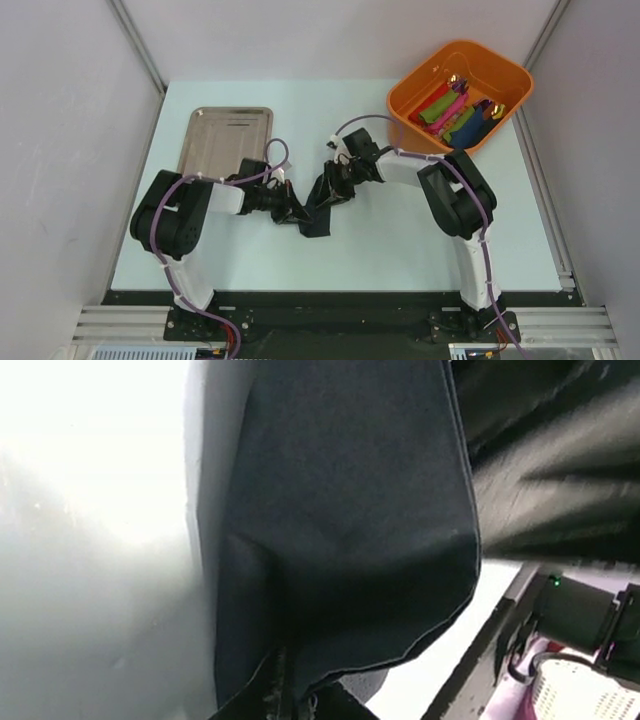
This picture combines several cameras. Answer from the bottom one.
The lateral shift required before the jaws line up with the paper napkin located at 339,492 is 1.0 centimetres right.
The camera's distance to the paper napkin located at 339,492 comes out to 11.1 centimetres.
